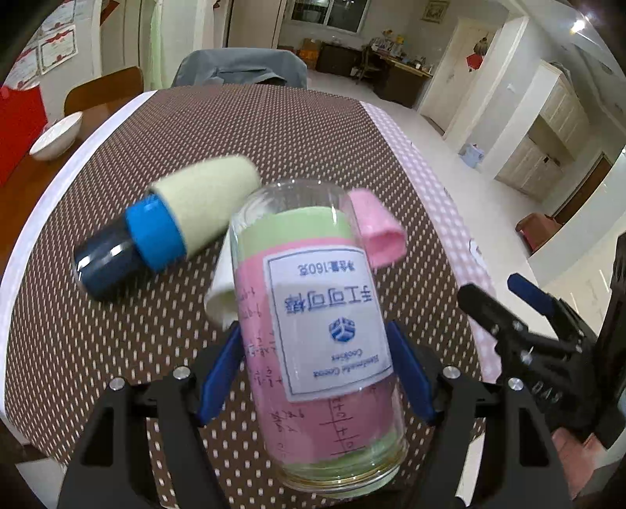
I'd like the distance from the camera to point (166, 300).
18.6 centimeters.
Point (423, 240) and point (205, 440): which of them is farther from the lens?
Point (423, 240).
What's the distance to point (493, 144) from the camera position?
228.1 centimeters.
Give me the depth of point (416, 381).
7.3 centimeters.
